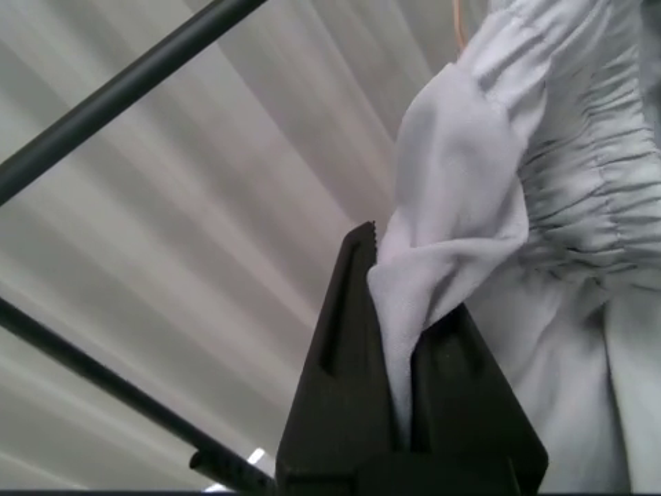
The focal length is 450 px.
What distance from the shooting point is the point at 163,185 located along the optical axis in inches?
39.31

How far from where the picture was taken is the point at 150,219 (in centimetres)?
102.2

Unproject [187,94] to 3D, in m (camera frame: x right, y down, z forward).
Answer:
(-0.293, -0.319, 0.930)

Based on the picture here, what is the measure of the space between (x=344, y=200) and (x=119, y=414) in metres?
0.83

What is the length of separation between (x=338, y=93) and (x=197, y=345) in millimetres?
749

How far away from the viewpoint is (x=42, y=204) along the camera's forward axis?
3.038ft

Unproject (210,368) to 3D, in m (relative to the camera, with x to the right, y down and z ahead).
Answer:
(-0.332, 0.336, 1.246)

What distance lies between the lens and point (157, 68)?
0.48 m

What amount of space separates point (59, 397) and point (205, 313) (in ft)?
1.33

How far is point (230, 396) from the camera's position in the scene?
129.4cm

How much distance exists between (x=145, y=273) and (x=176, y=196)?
20.7 centimetres

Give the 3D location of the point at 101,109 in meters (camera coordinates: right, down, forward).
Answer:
(-0.247, -0.150, 0.487)

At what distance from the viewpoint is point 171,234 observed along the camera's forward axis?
1.05m

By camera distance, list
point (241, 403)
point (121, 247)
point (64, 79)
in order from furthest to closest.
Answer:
point (241, 403) → point (121, 247) → point (64, 79)

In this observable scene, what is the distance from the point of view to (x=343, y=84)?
40.53 inches

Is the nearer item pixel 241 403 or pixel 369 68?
pixel 369 68

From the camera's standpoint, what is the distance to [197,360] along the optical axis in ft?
4.00

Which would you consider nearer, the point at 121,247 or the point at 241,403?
the point at 121,247

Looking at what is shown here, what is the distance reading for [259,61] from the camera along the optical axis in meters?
0.95

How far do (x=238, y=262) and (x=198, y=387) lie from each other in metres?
0.38

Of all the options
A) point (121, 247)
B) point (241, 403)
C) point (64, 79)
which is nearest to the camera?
point (64, 79)

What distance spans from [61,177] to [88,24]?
0.988ft
